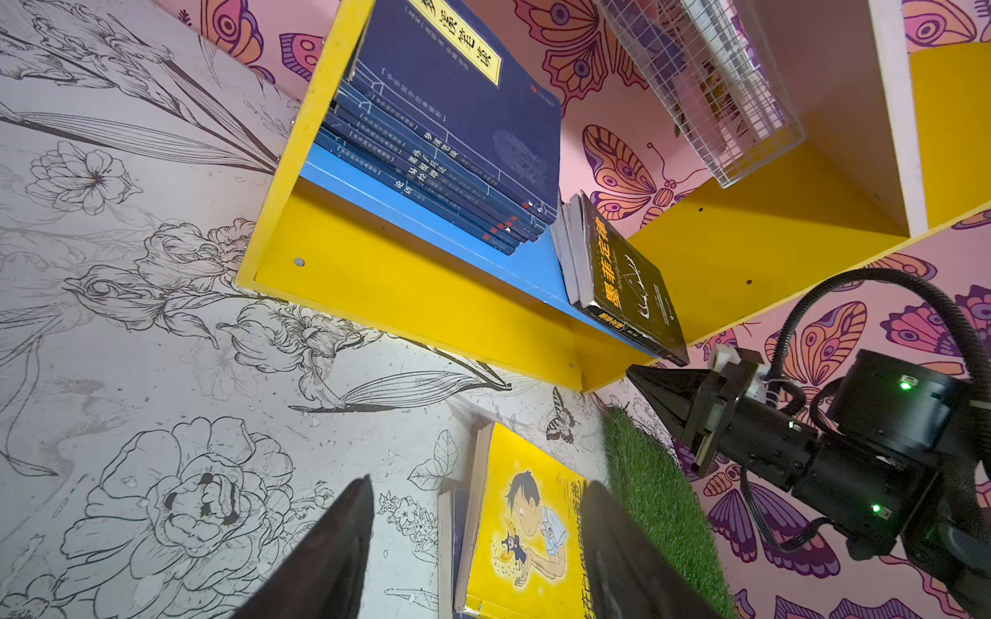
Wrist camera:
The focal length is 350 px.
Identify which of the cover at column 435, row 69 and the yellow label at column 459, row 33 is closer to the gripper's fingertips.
The cover
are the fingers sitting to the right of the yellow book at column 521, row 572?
No
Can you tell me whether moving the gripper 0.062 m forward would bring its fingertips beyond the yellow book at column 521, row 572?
No
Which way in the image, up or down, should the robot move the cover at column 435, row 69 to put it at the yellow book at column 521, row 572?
Down
